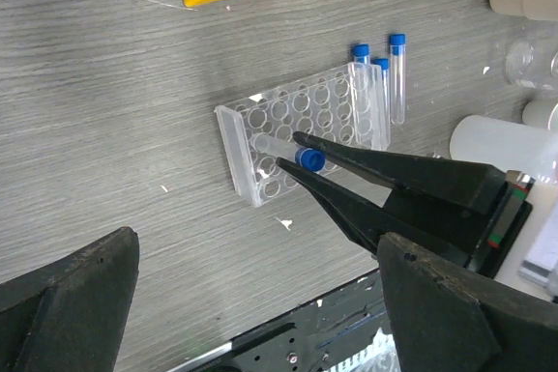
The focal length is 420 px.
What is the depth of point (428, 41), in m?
0.396
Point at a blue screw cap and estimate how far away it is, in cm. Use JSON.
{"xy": [310, 158], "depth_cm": 25.1}
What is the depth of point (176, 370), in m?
0.376
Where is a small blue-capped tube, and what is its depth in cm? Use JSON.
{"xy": [396, 38], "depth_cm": 36.3}
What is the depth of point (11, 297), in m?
0.083
